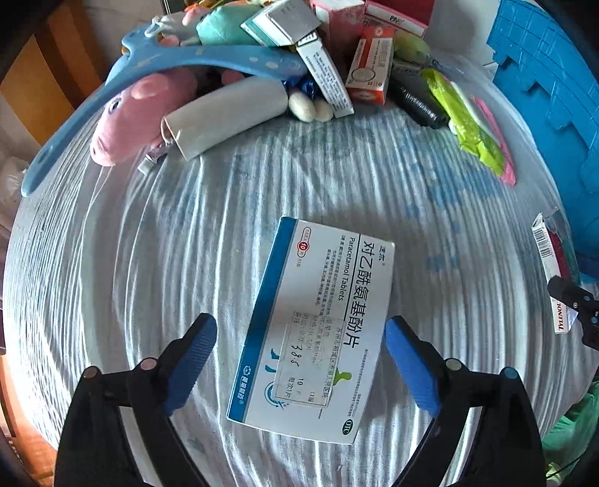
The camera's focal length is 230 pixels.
**Question:** Which is further into the scene, the white tube at (224,116) or the point at (315,286)? Tell me briefly.
**Answer:** The white tube at (224,116), by depth.

**Question:** Compute the depth of the pink plush pig at (135,112) in camera coordinates. Tell me briefly.
**Answer:** Estimated at 119 mm.

**Question:** please estimate depth for the point at (208,114)
Tell me briefly.
**Answer:** 135 mm from the camera.

**Question:** i need the depth for the point at (262,118)
Tell me briefly.
**Answer:** Looks like 157 mm.

